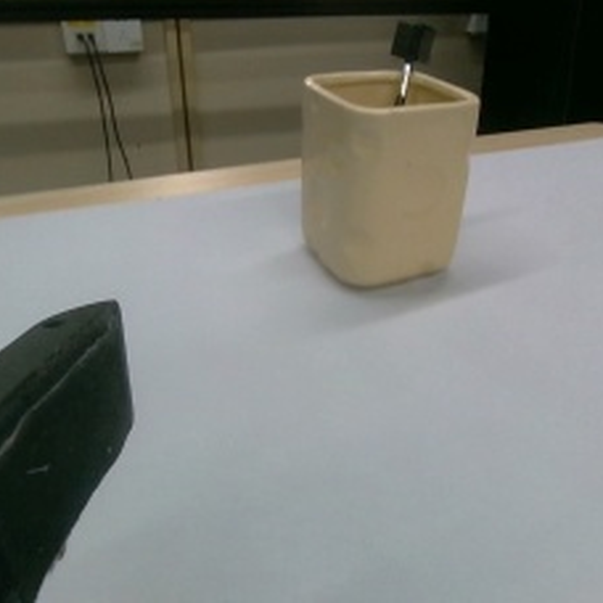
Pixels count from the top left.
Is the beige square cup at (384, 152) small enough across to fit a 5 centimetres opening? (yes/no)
No

